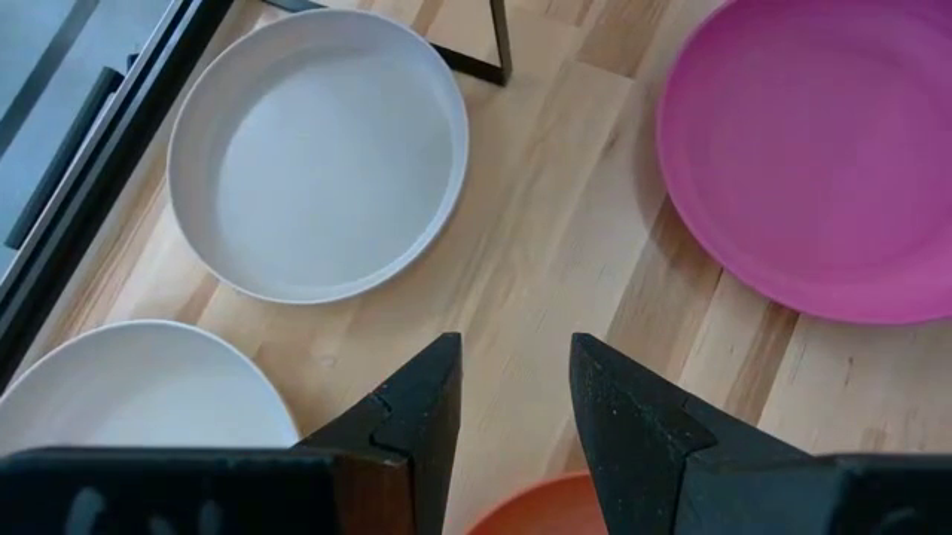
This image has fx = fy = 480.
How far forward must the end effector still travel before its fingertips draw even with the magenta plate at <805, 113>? 19.2 cm
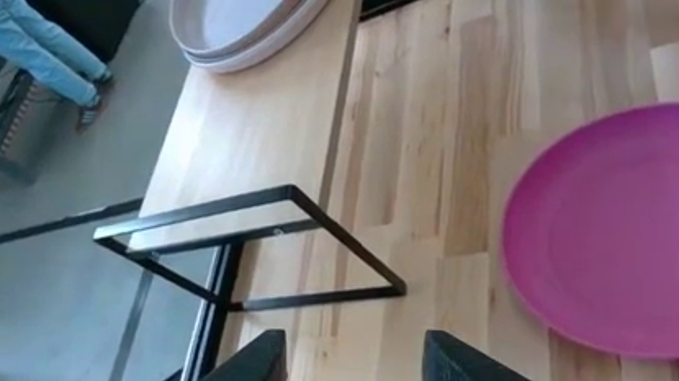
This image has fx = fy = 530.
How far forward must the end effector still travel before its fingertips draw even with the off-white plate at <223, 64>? 42.0 cm
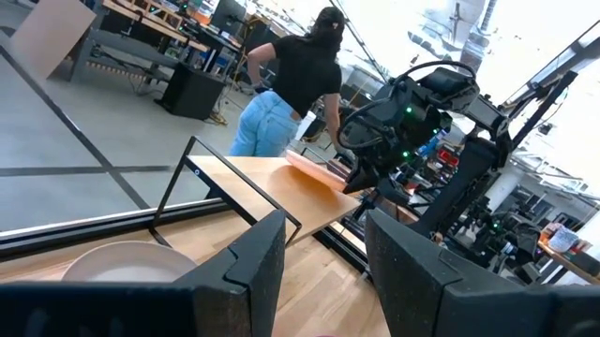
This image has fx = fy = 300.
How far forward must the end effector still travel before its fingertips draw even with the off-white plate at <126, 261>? 24.2 cm
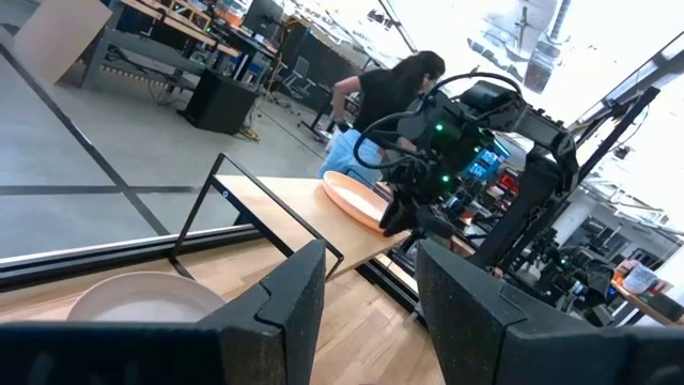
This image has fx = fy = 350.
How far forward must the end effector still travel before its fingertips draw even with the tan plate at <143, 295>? 24.3 cm
